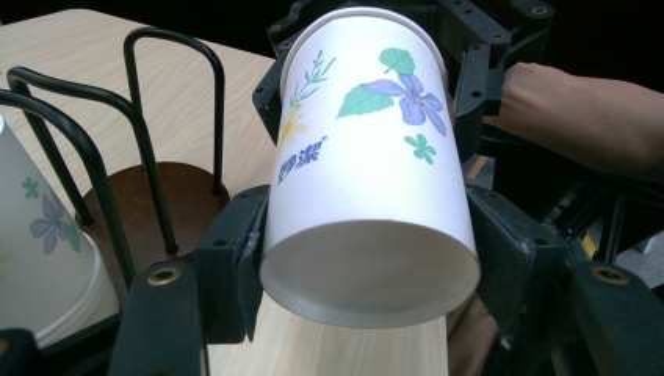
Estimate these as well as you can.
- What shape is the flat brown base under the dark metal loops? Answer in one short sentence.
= The brown base is round.
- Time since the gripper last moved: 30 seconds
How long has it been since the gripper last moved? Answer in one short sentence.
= It has been 30 seconds since the gripper last moved.
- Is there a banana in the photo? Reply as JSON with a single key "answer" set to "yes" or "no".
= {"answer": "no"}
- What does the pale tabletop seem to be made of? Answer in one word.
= Wood
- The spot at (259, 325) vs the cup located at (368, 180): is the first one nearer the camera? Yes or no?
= No.
